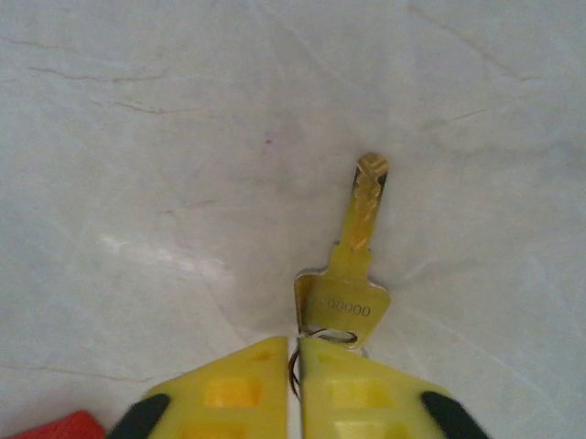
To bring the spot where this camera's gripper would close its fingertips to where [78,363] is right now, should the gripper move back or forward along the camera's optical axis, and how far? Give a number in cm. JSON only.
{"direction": "forward", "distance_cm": 1.8}

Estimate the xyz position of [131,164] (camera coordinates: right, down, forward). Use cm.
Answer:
(-3.7, -1.3, 8.4)

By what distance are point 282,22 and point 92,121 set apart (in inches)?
1.86

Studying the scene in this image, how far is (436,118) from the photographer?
7.4cm

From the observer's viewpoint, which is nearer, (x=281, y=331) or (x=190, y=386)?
(x=190, y=386)

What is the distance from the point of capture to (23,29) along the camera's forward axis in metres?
0.074

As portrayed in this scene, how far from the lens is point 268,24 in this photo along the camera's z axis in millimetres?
70

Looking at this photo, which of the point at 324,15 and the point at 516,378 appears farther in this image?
the point at 516,378

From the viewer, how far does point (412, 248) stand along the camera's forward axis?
86 millimetres

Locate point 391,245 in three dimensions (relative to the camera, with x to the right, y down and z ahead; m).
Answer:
(0.025, 0.006, 0.087)

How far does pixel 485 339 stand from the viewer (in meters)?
0.095

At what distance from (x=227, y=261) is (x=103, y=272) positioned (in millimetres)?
35

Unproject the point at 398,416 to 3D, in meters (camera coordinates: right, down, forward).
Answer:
(0.018, 0.031, 0.057)

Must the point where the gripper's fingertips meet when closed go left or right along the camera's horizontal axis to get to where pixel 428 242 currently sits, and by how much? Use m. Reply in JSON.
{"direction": "right", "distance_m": 0.032}

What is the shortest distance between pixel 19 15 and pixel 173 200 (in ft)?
0.158

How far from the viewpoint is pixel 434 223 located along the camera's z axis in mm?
84

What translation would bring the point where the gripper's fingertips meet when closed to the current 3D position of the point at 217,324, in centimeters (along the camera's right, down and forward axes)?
(-2.1, -0.6, 0.7)

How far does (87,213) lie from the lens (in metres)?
0.090

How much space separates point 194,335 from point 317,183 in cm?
5.7

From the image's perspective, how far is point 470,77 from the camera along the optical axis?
0.071 metres

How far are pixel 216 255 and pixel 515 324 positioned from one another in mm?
79

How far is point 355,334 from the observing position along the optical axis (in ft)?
0.311

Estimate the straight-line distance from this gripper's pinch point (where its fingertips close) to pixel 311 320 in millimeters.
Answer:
10

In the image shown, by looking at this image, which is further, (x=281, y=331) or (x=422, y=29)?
(x=281, y=331)
